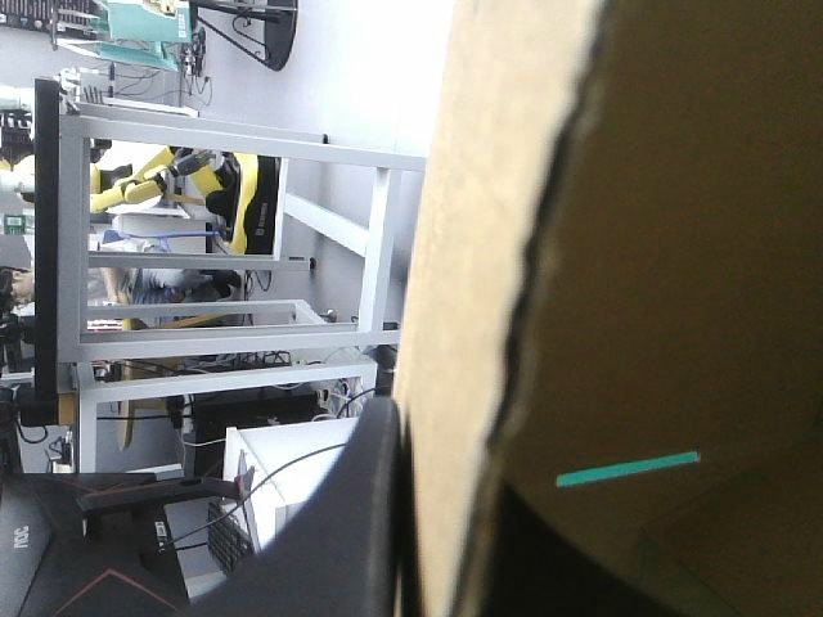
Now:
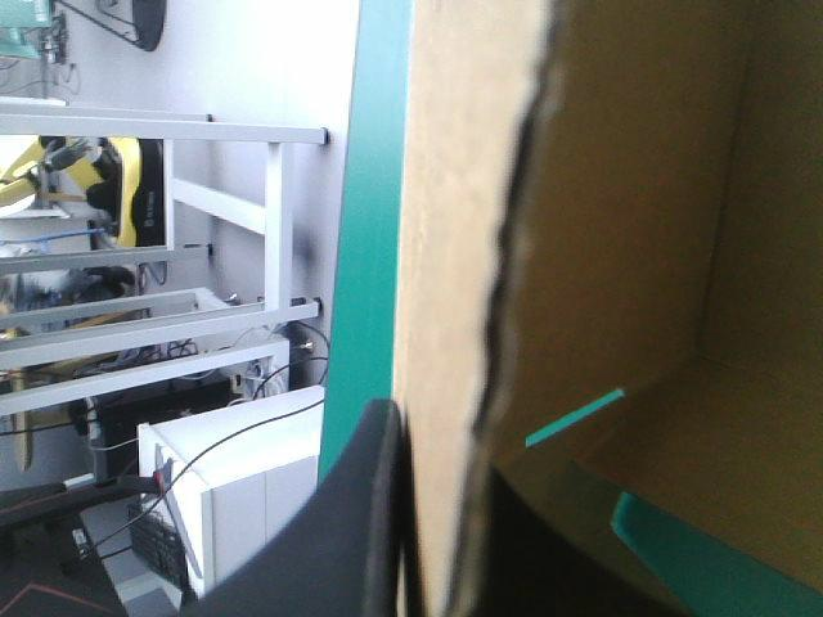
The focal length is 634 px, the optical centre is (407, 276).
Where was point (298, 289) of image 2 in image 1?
[393, 314]
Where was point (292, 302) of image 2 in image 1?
[384, 326]
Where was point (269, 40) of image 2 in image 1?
[390, 67]
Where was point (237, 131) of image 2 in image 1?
[347, 154]
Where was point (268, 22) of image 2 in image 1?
[391, 50]
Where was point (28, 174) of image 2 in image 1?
[157, 176]
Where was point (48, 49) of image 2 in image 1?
[187, 62]
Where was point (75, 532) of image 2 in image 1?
[157, 524]
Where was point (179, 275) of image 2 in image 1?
[281, 285]
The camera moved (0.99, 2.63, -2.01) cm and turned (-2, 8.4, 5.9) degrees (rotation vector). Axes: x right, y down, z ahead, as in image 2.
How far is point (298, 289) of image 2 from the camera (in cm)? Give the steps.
Same point in image 1: (393, 314)
Lens distortion: small
Without the rotation = (393, 314) rotated by (2, -8.4, -5.9) degrees = (302, 298)
Disparity in y = 298 - 289 = 9 px, too small to triangulate
Estimated depth ≈ 229.9 cm
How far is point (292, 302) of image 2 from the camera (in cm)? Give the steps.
Same point in image 1: (384, 326)
Lens distortion: small
Without the rotation = (384, 326) rotated by (2, -8.4, -5.9) degrees = (294, 311)
Disparity in y = 311 - 302 = 9 px, too small to triangulate
Estimated depth ≈ 225.3 cm
